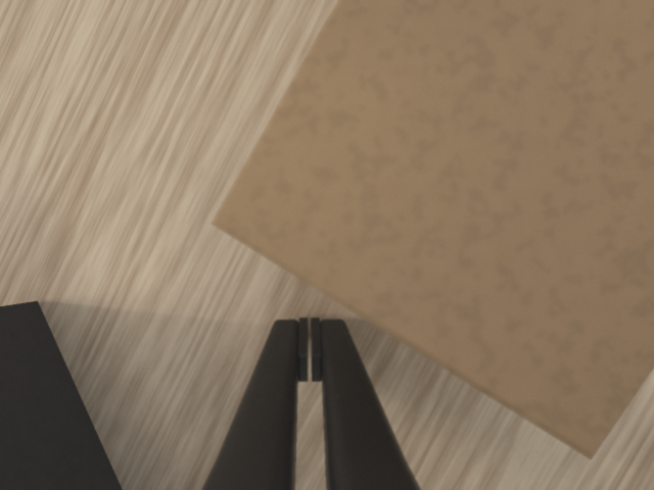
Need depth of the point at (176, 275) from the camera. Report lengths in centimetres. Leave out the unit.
11.2
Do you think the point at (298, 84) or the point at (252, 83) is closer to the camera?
point at (298, 84)
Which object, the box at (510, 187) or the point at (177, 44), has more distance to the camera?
point at (177, 44)
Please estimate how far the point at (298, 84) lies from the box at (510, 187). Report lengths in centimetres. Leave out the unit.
3.2
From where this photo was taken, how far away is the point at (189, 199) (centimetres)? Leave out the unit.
11.2
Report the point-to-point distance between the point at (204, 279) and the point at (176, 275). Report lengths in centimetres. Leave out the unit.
0.9
